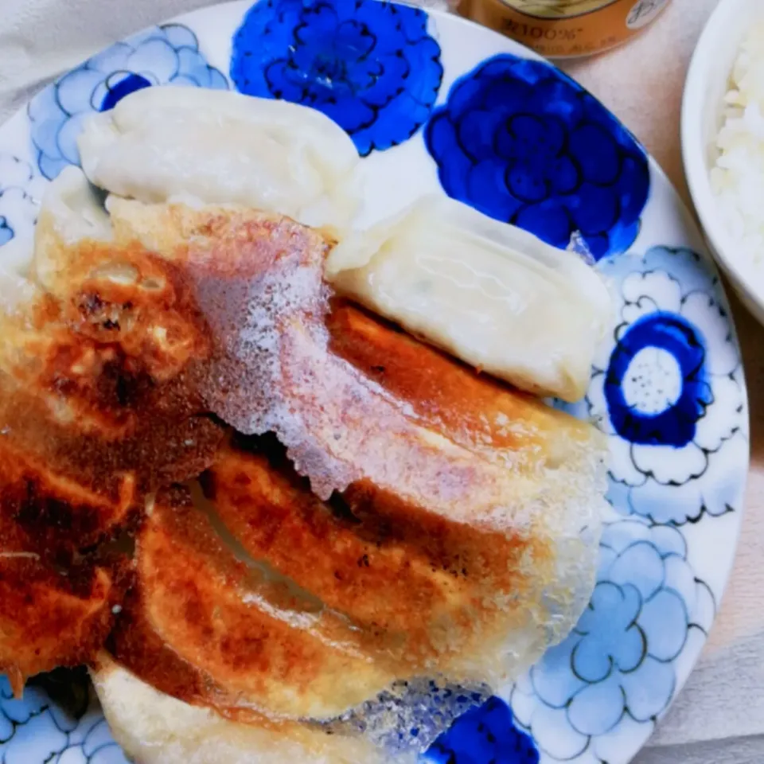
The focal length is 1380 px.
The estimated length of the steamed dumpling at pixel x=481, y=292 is 8.0 centimeters.
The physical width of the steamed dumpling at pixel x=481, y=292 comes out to 4.1 centimeters.
